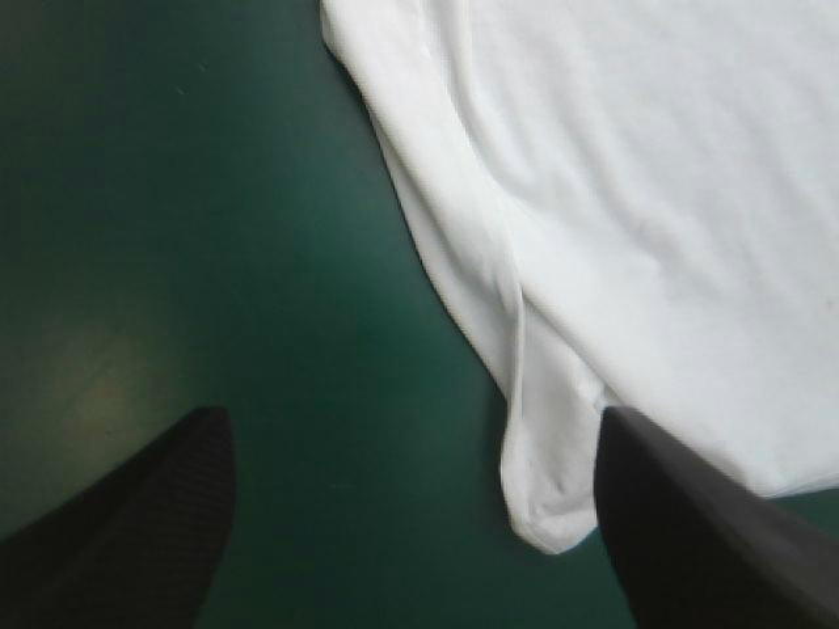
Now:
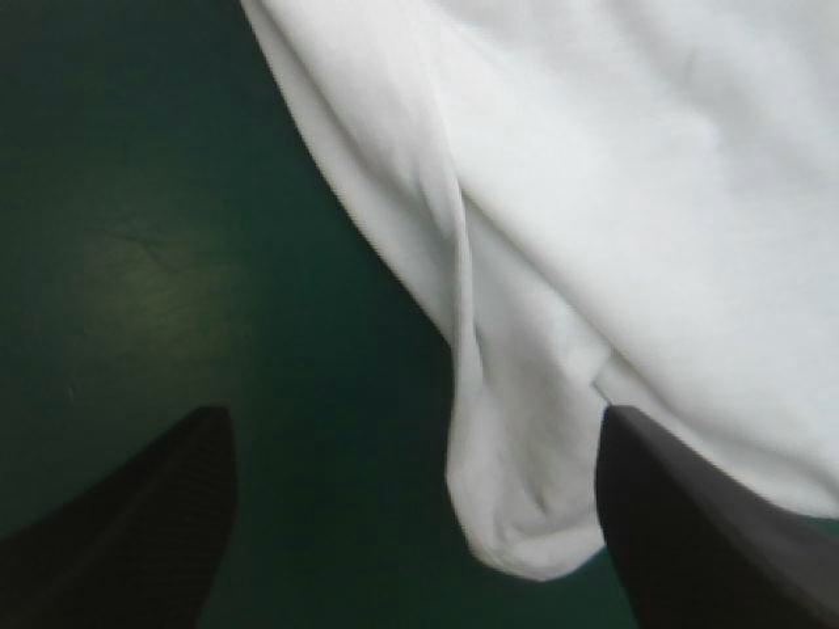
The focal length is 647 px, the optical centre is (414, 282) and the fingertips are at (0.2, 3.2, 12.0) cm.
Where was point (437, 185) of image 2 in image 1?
[507, 284]
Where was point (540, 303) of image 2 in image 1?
[563, 355]
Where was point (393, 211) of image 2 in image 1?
[474, 300]
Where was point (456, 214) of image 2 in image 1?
[518, 301]
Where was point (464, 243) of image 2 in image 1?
[520, 317]
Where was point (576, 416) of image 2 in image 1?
[584, 424]
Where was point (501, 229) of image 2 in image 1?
[540, 311]
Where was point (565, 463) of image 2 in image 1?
[576, 457]
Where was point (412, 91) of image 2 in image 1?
[495, 231]
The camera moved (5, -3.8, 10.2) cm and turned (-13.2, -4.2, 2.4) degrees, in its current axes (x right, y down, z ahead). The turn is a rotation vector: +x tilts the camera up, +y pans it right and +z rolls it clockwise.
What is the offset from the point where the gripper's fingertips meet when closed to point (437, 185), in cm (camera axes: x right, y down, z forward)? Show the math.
In image 1: (507, 284)
Lens distortion: small
Corrected for the turn = (507, 284) rotated by (13.2, 4.2, -2.4) degrees = (556, 126)
Disparity in x = 556 - 437 = 119 px
Pixels from centre = 556 - 414 = 142 px
Depth = (focal length * move right - pixels from centre * move ahead) / disparity = (647 * 5 - 142 * 10.2) / 119 = (3235 - 1448.4) / 119 = 1786.6 / 119 = 15.0 cm
Right of the camera = (x - centre x) * depth / focal length = (437 - 414) * 15.0 / 647 = 0.5 cm
Down from the camera = (y - centre y) * depth / focal length = (185 - 282) * 15.0 / 647 = -2.2 cm
From the fingertips = (right, down, depth) - fingertips = (0.5, -2.2, 15.0) - (0.2, 3.2, 12.0) = (0.3, -5.4, 3.0) cm
Would closing now pinch that exact spot? no
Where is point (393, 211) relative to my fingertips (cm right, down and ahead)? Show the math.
In image 1: (474, 300)
Lens distortion: small
Corrected for the turn = (474, 300) rotated by (13.2, 4.2, -2.4) degrees = (522, 145)
Disparity in x = 522 - 393 = 129 px
Pixels from centre = 522 - 414 = 108 px
Depth = (focal length * move right - pixels from centre * move ahead) / disparity = (647 * 5 - 108 * 10.2) / 129 = (3235 - 1101.6) / 129 = 2133.4 / 129 = 16.5 cm
Right of the camera = (x - centre x) * depth / focal length = (393 - 414) * 16.5 / 647 = -0.5 cm
Down from the camera = (y - centre y) * depth / focal length = (211 - 282) * 16.5 / 647 = -1.8 cm
From the fingertips = (right, down, depth) - fingertips = (-0.5, -1.8, 16.5) - (0.2, 3.2, 12.0) = (-0.7, -5.0, 4.5) cm
Would closing now pinch that exact spot? no
